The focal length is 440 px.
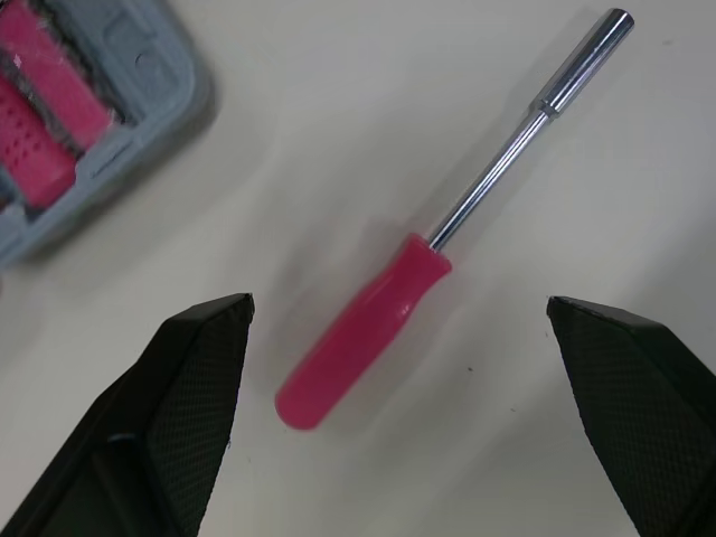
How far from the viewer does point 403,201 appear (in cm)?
14.6

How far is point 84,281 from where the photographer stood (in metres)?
0.163

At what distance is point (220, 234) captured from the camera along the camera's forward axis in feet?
0.507

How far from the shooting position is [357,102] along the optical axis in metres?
0.141

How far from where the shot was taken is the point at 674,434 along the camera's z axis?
0.063 metres

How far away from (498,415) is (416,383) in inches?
1.18

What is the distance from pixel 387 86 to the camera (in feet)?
0.455

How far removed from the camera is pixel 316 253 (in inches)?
6.04

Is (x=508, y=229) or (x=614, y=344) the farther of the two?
(x=508, y=229)

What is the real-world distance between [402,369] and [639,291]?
0.083 meters

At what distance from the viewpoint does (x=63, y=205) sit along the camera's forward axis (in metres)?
0.147

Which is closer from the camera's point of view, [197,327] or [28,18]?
[197,327]

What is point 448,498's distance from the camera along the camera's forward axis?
0.517ft

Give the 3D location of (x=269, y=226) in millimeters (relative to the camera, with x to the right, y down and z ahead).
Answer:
(-32, -15, 153)

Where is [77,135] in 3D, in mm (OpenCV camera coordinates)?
(-91, -43, 138)

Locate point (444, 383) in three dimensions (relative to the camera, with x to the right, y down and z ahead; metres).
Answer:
(0.029, 0.040, 0.156)

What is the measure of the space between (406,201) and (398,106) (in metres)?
0.030

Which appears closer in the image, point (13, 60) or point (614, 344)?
point (614, 344)

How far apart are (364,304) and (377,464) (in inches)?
2.43

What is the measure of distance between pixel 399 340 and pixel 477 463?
51mm

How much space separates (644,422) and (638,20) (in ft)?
0.388
